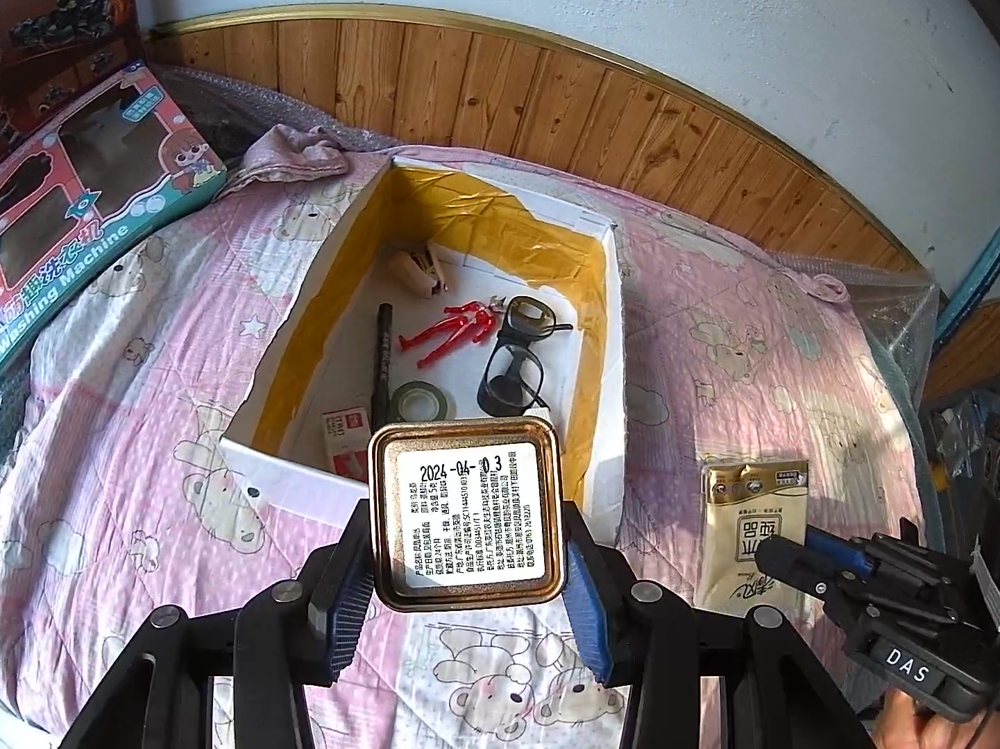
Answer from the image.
How far into the scene is the white box, counting from the camera? Reply in plain English. -> About 325 millimetres.
In this image, is the square gold tin narrower than 20 millimetres? -> no
Work out how far the square gold tin is from the camera's viewpoint. Reply in plain English. -> Depth: 99 millimetres.
How far would I have to move to get from the square gold tin at (467,512) to the white box at (609,317) in a straight line? Reply in plain English. -> About 270 millimetres, straight-line.
